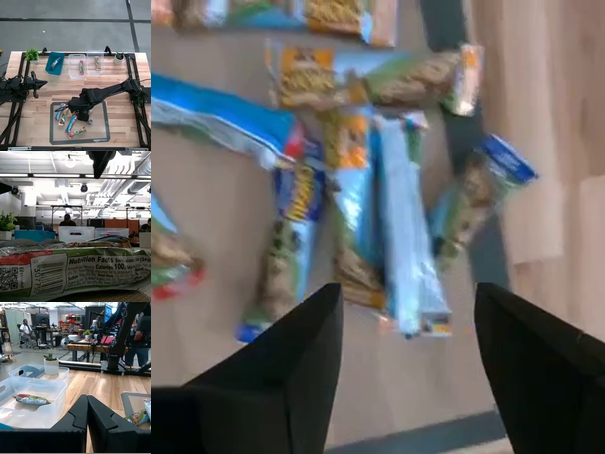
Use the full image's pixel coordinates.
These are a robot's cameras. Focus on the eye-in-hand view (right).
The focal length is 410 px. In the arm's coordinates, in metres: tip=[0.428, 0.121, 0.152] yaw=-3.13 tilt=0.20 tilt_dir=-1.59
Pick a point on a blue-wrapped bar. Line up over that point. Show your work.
Blue-wrapped bar: pixel (403, 246)
Spot straight below the gripper: (385, 225)
Gap right in the picture ≈ 0.010 m
Gap up in the picture ≈ -0.010 m
Picture right, in the arm's axes = (cos(yaw), sin(yaw)) = (cos(-3.13), sin(-3.13)) = (-1.000, -0.012)
Picture up, in the arm's axes = (-sin(yaw), cos(yaw)) = (0.012, -1.000)
Move = gap right × picture right + gap up × picture up = 0.010 × (-1.000, -0.012) + (-0.010) × (0.012, -1.000) = (-0.010, 0.010) m
New position = tip + move = (0.428, 0.121) + (-0.010, 0.010) = (0.418, 0.131) m
Distance to move = √((-0.010)² + 0.010²) = 0.014 m
Already lined up (within 0.02 m)? 0.014 < 0.02, so yes
